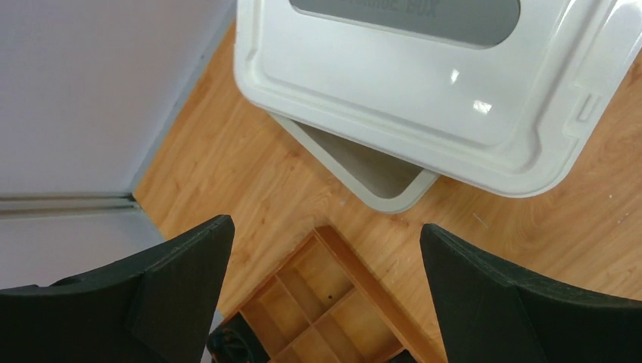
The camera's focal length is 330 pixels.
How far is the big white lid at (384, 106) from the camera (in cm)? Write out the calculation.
Physical size ≈ 27.7 cm
Opposite edges: (257, 106), (606, 106)
Apparent size = 606 − 257 = 349 px
Depth = focal length × physical size / apparent size = 330 × 27.7 / 349 = 26.2 cm
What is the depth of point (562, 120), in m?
0.200
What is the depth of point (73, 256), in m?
0.518
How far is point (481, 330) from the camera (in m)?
0.089
